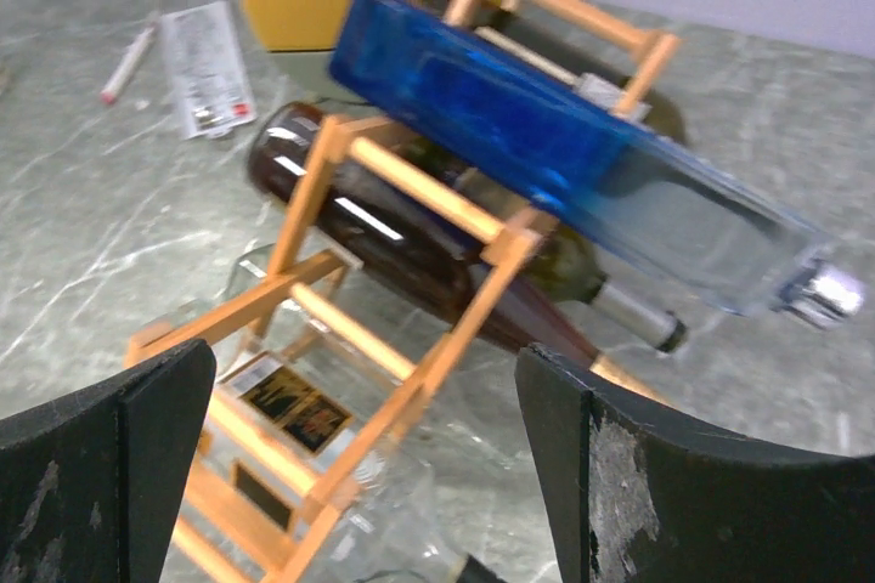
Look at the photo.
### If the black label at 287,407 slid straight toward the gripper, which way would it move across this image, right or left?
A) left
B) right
B

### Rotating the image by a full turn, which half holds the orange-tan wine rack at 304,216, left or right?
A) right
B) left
B

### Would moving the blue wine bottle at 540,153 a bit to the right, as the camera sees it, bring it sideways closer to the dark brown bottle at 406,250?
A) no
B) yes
A

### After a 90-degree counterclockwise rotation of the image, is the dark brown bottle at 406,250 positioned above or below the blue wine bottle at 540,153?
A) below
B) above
A

